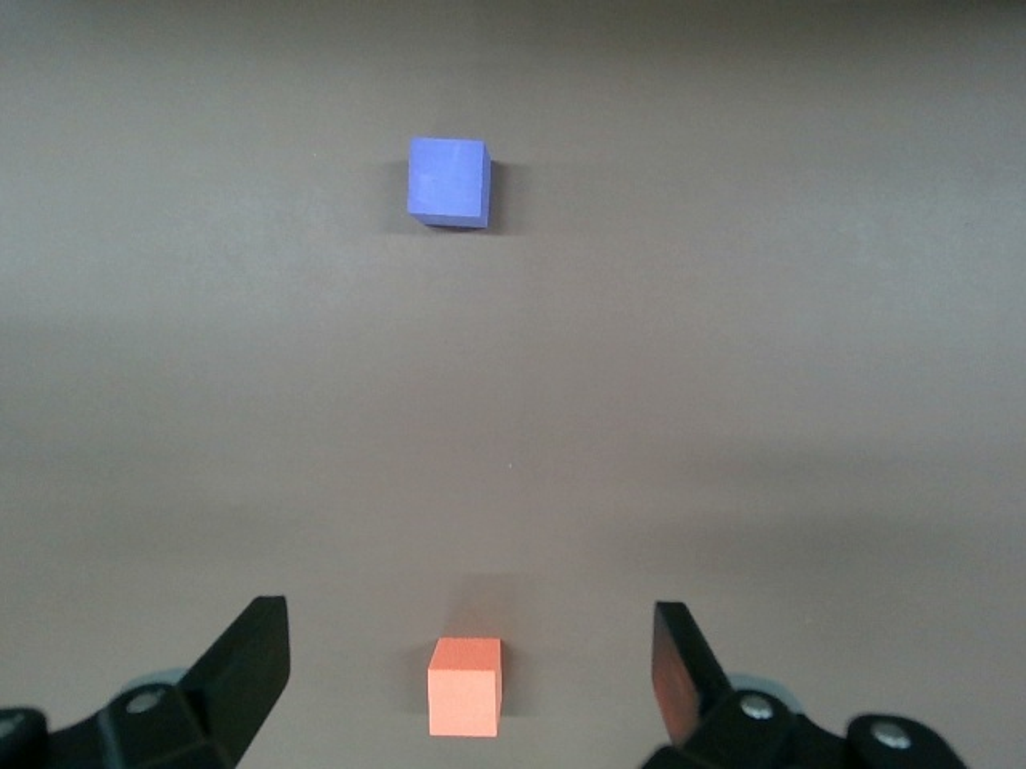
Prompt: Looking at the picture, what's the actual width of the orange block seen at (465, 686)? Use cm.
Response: 6.7 cm

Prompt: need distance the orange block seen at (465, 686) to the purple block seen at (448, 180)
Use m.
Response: 0.434 m

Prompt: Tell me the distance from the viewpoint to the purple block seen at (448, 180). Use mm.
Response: 493 mm

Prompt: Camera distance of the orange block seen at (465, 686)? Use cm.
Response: 54.7 cm

